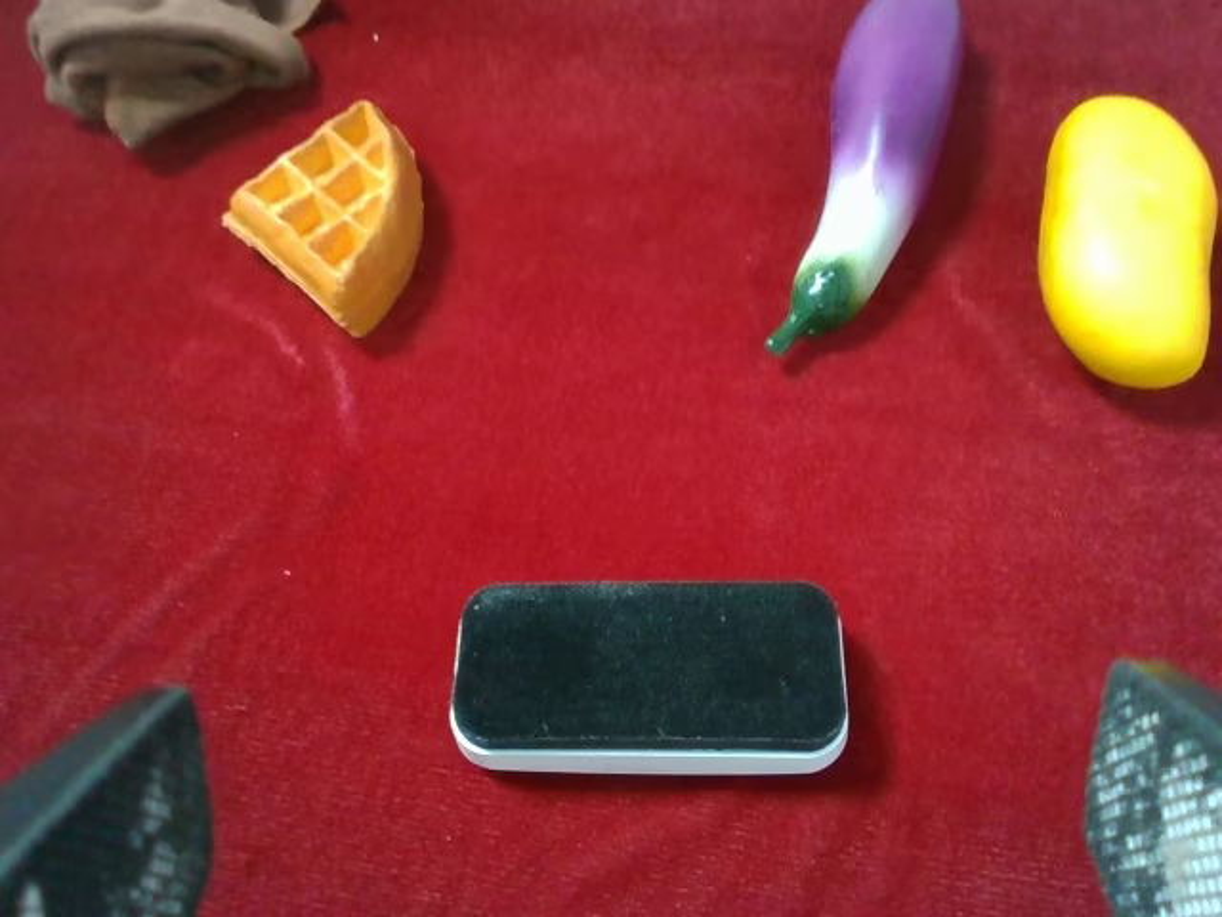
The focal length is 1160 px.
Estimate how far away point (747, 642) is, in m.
0.375
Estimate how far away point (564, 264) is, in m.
0.494
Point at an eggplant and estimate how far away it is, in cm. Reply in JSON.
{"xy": [879, 155], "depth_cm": 46.0}
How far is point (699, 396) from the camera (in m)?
0.457
